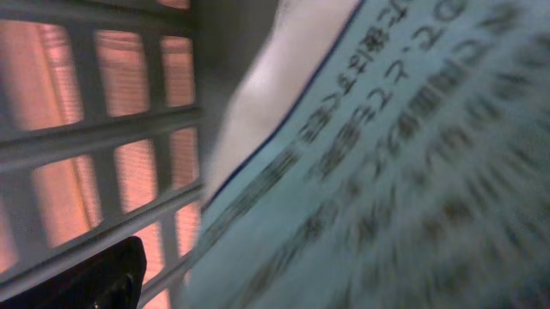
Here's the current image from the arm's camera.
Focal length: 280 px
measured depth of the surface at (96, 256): 8 centimetres
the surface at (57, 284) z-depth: 6 centimetres
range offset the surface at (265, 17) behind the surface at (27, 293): 6 centimetres
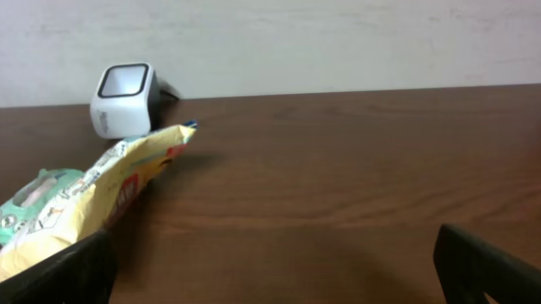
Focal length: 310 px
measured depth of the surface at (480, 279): 8 centimetres
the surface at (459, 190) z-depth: 35 centimetres
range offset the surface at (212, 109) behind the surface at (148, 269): 29 centimetres
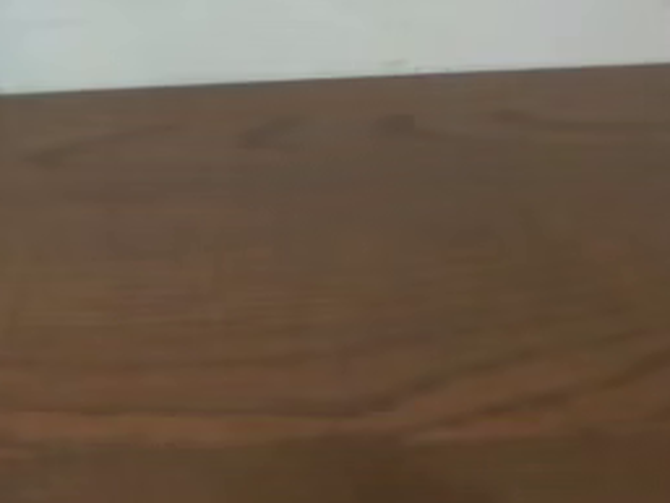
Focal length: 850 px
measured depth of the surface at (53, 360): 36 centimetres
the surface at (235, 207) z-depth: 47 centimetres
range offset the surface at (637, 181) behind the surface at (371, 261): 7 centimetres
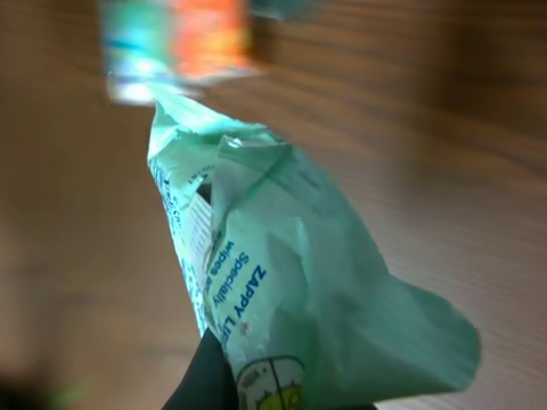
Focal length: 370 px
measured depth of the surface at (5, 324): 41 centimetres
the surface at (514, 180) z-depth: 20 centimetres
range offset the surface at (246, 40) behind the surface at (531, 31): 5 centimetres
